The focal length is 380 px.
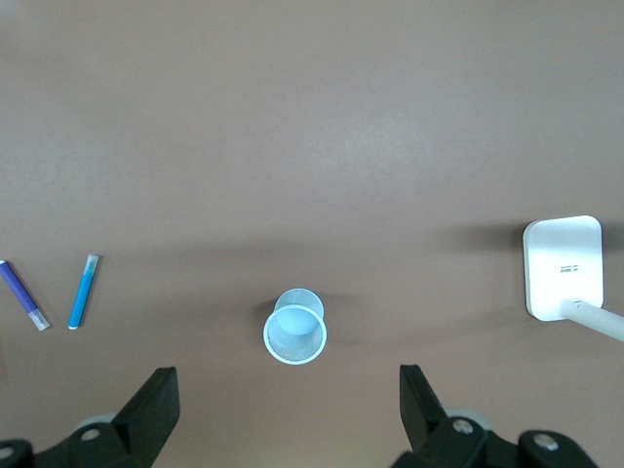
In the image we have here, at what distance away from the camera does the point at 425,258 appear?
24.38 inches

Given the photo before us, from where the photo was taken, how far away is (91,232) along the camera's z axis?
0.616 m

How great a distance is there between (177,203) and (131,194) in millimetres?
77

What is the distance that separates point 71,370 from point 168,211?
1.090 feet

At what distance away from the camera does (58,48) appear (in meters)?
0.578

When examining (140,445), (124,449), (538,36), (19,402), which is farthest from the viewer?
(19,402)

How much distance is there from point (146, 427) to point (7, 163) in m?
0.676

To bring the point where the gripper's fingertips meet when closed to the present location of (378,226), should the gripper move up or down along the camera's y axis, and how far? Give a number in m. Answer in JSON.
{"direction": "up", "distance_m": 0.074}

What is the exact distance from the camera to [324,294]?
628mm

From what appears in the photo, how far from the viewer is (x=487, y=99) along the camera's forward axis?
0.586 metres

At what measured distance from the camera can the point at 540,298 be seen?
0.609m

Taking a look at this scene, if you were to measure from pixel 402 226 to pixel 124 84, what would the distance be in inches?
19.42

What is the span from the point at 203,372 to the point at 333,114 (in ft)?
1.586

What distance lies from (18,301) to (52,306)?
0.189 feet

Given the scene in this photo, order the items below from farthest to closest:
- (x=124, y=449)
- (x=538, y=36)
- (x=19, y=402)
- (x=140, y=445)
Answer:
(x=19, y=402)
(x=538, y=36)
(x=140, y=445)
(x=124, y=449)

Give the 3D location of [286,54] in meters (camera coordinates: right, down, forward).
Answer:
(-0.043, -0.279, 0.578)

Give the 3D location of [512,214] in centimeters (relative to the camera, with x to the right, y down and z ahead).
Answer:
(32.1, -3.5, 60.9)

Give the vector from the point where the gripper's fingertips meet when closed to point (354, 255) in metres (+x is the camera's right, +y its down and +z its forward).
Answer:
(0.076, -0.026, 0.455)

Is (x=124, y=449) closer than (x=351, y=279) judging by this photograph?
Yes

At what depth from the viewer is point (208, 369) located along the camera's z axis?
64.6 centimetres

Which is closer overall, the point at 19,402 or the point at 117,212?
the point at 117,212

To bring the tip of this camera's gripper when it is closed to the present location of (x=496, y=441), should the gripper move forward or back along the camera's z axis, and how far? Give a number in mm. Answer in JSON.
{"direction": "back", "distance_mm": 59}

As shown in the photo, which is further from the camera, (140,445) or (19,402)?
(19,402)

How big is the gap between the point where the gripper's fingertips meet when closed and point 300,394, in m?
0.533

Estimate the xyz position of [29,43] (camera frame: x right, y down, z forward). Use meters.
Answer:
(-0.439, -0.297, 0.578)

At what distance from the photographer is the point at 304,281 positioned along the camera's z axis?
0.625 meters

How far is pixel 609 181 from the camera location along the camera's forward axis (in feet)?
1.973
